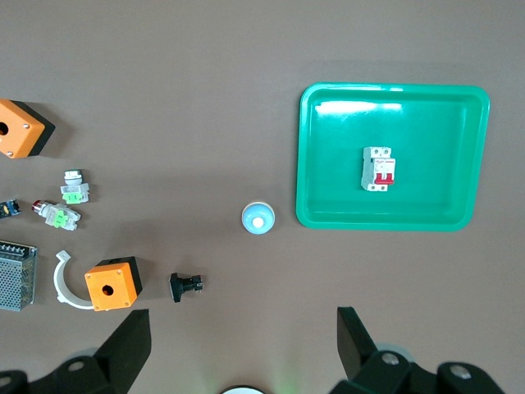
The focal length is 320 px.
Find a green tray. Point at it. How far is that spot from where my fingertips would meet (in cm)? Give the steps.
Where the fingertips would meet: at (243, 313), depth ≈ 16.4 cm
Green tray: at (432, 125), depth ≈ 58.4 cm
Forward = object depth − fingertip depth = 58.4 − 16.4 = 42.0 cm
Right of the fingertips ≈ 32.3 cm
Down from the fingertips ≈ -19.5 cm
Straight-line distance = √(forward² + right² + down²) = √(42.0² + 32.3² + (-19.5)²) = 56.5 cm
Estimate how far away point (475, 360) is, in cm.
69.1
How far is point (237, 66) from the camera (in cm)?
56.7
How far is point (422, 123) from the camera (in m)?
0.584
